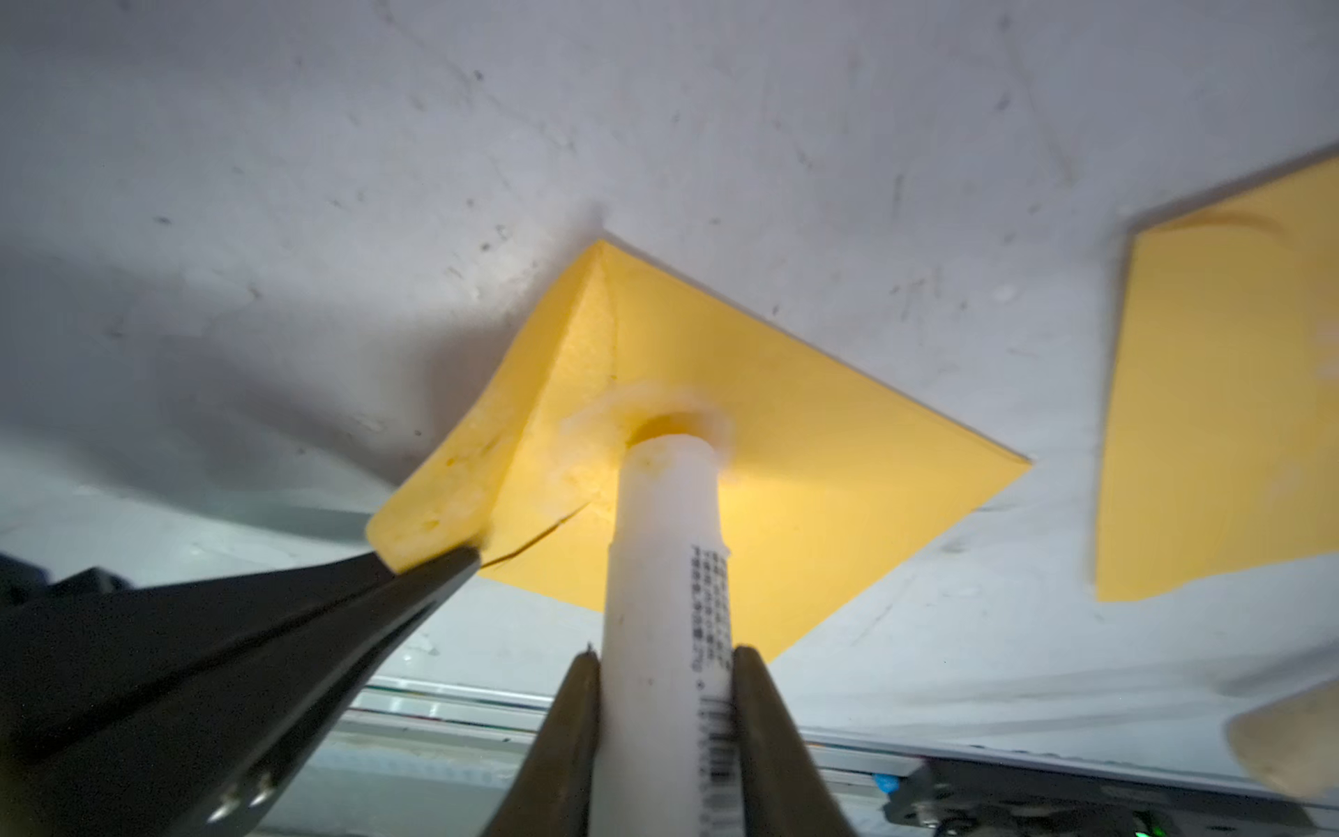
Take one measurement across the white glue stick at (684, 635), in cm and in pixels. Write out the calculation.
Physical span ~ 2.3 cm
Edges: (603, 635), (730, 635)
Apparent span = 730 - 603 = 127 px
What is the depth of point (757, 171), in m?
0.077
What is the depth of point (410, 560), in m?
0.113
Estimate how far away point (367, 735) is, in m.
0.250
